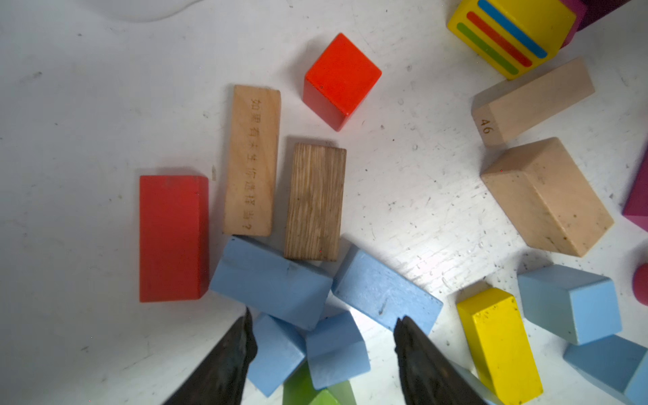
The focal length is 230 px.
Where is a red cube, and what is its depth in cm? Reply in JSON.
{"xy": [340, 79], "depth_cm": 11.3}
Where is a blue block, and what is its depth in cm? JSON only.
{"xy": [284, 287], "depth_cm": 12.3}
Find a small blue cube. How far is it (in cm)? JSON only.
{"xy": [570, 302], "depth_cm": 12.6}
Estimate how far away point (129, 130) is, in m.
0.128
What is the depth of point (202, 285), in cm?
12.1
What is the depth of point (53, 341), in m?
0.122
